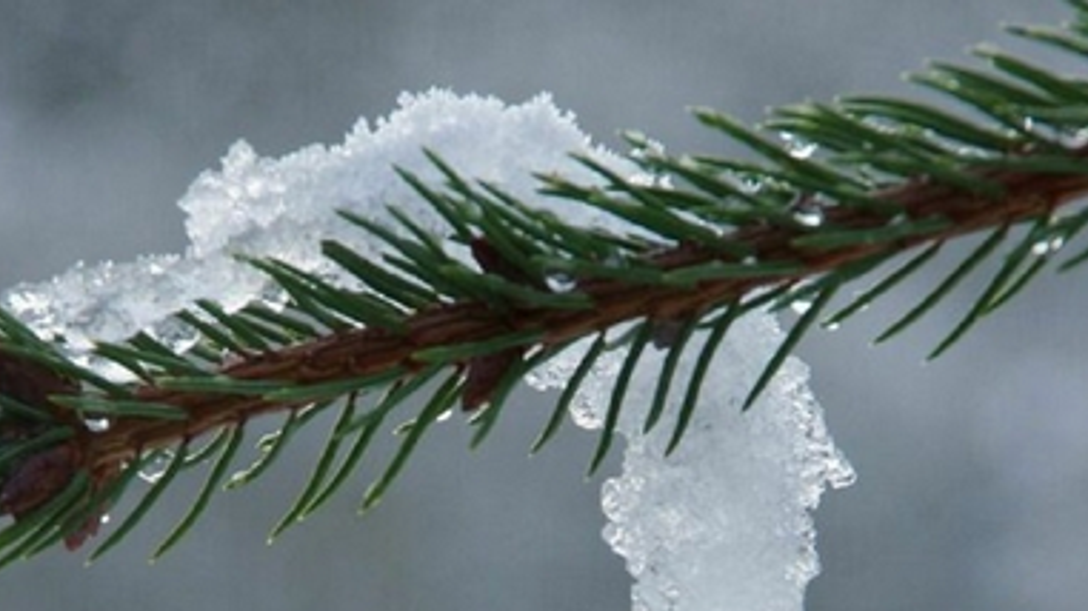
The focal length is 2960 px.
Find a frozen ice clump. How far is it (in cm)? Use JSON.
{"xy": [301, 212], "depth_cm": 30.5}
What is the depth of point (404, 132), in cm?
31.2
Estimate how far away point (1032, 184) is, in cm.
28.2
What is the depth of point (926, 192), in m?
0.281
